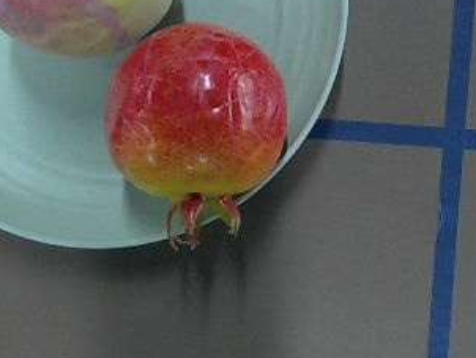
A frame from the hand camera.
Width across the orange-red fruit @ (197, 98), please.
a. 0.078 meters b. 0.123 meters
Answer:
a
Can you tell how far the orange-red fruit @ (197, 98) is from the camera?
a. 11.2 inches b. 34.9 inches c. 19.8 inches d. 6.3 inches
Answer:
a
